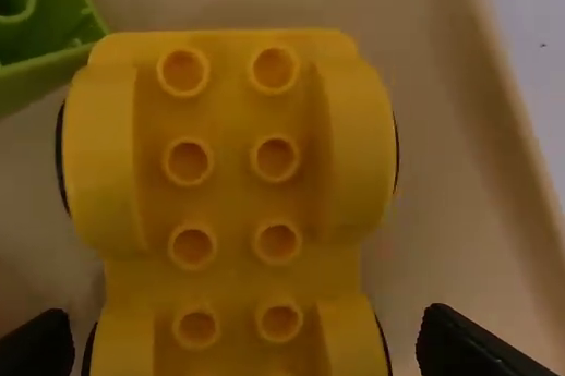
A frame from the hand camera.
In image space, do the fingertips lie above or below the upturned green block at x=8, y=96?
Below.
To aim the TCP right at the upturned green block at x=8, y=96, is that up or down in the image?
Up.
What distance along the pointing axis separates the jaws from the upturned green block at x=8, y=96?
1.2 cm.
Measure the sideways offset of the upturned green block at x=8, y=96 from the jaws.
Left 4.7 cm.
